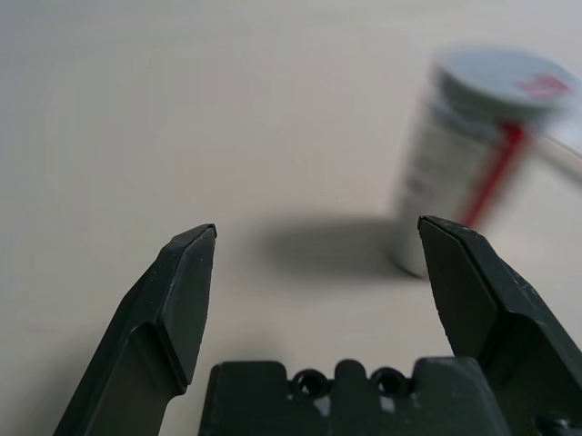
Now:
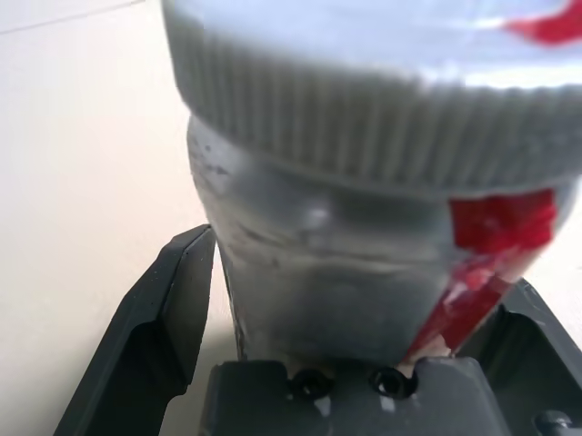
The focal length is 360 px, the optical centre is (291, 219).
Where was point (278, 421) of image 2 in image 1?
on the gripper
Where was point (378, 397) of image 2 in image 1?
on the gripper
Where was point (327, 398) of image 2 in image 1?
on the gripper
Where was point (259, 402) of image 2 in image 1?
on the gripper
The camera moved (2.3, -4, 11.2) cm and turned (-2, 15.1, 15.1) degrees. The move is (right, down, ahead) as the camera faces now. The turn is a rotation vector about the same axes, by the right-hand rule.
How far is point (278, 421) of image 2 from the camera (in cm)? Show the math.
Match in image 1: it moves with the camera, so can't triangulate
Depth by eye ≈ 5.5 cm
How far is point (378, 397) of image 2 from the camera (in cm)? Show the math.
Match in image 1: it moves with the camera, so can't triangulate
Depth by eye ≈ 5.7 cm
